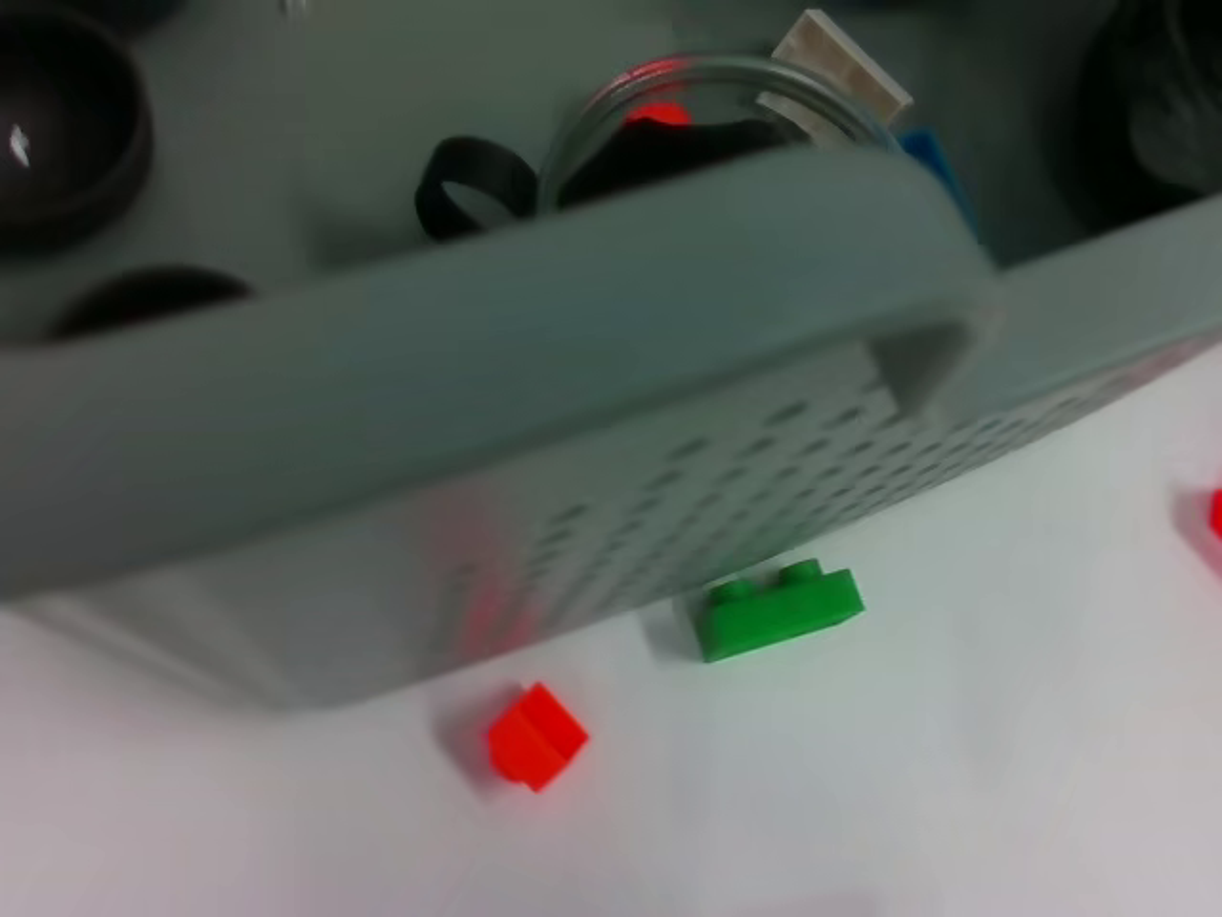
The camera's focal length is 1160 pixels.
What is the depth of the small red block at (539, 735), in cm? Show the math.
Real size ≈ 1.8 cm
Opposite edges: (499, 772), (567, 711)
Size in pixels = √((567 − 499)² + (772 − 711)²) = 91 px
Distance from the camera = focal length × real size ÷ size in pixels = 1160 × 1.8 ÷ 91 = 22.9 cm
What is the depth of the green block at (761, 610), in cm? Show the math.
Real size ≈ 3.4 cm
Opposite edges: (697, 629), (855, 583)
Size in pixels = √((855 − 697)² + (629 − 583)²) = 165 px
Distance from the camera = focal length × real size ÷ size in pixels = 1160 × 3.4 ÷ 165 = 23.9 cm
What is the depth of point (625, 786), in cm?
23.6
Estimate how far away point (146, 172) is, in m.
0.247
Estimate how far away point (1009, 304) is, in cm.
9.4
